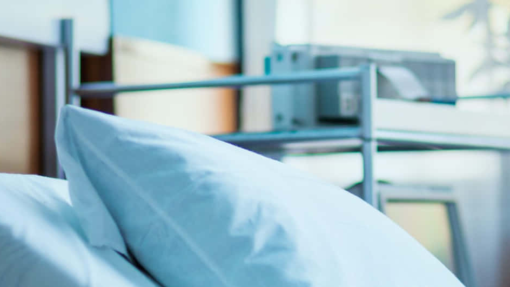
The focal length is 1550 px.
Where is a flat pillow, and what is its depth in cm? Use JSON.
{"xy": [293, 268], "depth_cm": 181.3}
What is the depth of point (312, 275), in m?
1.816
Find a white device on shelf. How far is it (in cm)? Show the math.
Position in the image: (347, 92)
Edge pixels: (272, 91), (455, 72)
Apparent size = √((455 - 272)² + (91 - 72)²) = 184 px
Actual size ≈ 31.6 cm
Depth = focal length · actual size / apparent size = 1550 · 31.6 / 184 = 266.2 cm
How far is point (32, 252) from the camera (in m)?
1.740
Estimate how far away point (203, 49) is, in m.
2.984
